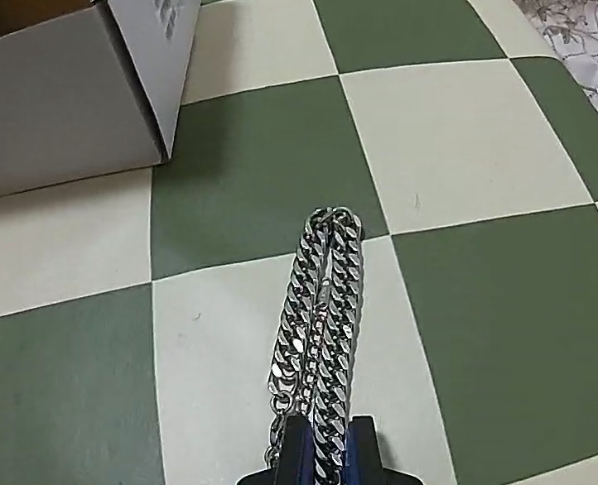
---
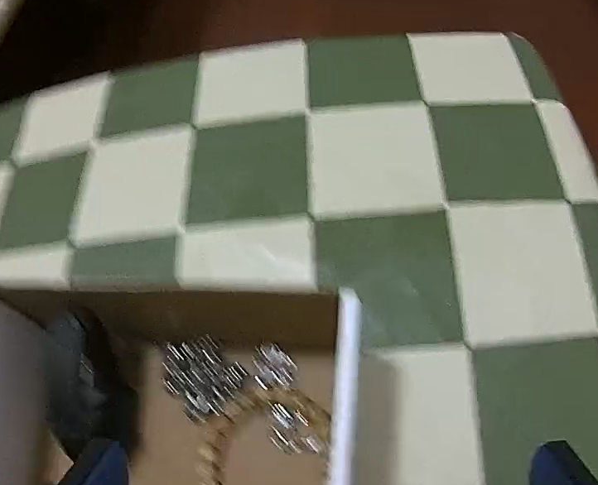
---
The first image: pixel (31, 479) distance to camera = 12.5 cm
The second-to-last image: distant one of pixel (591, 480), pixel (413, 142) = pixel (413, 142)
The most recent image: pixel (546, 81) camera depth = 31.7 cm
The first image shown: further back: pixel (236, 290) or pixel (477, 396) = pixel (236, 290)
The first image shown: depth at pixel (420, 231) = 15.6 cm
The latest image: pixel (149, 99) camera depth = 35.1 cm
